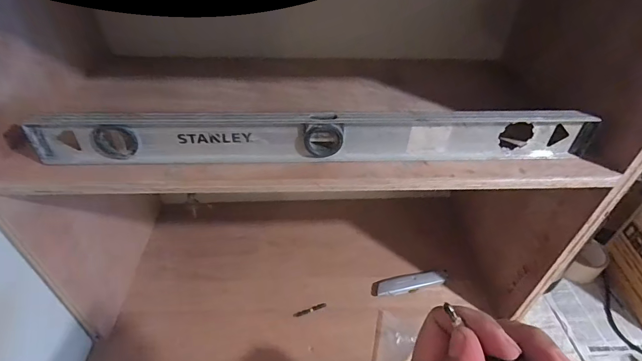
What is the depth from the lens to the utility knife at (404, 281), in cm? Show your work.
Edge pixels: (371, 290), (447, 276)
True size parallel to the image plane ≈ 14.8 cm
Apparent size = sqrt((447 - 371)^2 + (290 - 276)^2) = 77 px
Focal length ≈ 360 px
Distance from the camera = focal length * true size / apparent size = 360 * 14.8 / 77 = 69.2 cm
